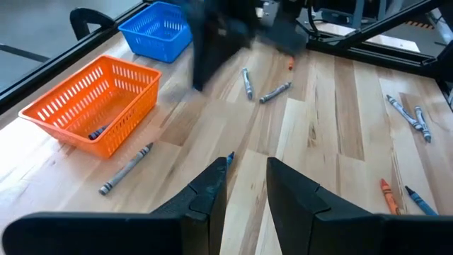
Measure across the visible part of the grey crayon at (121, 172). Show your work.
Physical span ≈ 9.0 cm
Opposite edges: (101, 193), (151, 143)
Span in the image = √((151 − 101)² + (193 − 143)²) = 71 px
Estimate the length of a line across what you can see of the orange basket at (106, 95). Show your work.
Physical span ≈ 11.7 cm
Opposite edges: (70, 77), (132, 130)
Span in the image = √((132 − 70)² + (130 − 77)²) = 82 px
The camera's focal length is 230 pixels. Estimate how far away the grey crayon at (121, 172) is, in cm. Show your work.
Distance = focal length × physical span / span in the image = 230 × 9.0 / 71 = 29.2 cm
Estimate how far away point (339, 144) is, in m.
0.364
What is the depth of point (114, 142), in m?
0.302
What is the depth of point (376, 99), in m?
0.448
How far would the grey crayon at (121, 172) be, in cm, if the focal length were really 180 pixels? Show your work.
Distance = focal length × physical span / span in the image = 180 × 9.0 / 71 = 22.8 cm
